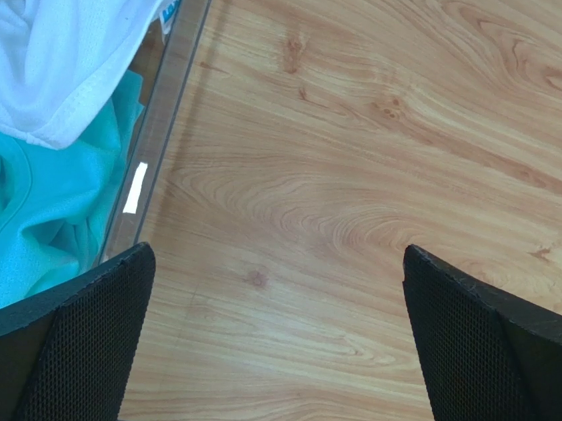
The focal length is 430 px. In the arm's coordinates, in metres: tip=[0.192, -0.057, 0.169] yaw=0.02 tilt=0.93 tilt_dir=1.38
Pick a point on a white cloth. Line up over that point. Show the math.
White cloth: at (3, 32)
Where the gripper would land: (217, 233)
Gap right in the picture ≈ -0.107 m
Gap up in the picture ≈ 0.092 m
Picture right, in the arm's axes = (cos(yaw), sin(yaw)) = (cos(0.02), sin(0.02)) = (1.000, 0.020)
Picture up, in the arm's axes = (-sin(yaw), cos(yaw)) = (-0.020, 1.000)
Move = gap right × picture right + gap up × picture up = -0.107 × (1.000, 0.020) + 0.092 × (-0.020, 1.000) = (-0.109, 0.090) m
New position = tip + move = (0.192, -0.057) + (-0.109, 0.090) = (0.083, 0.033) m
Length of the move = √((-0.109)² + 0.090²) = 0.141 m
Already lined up (within 0.02 m)? 0.141 ≥ 0.02, so no
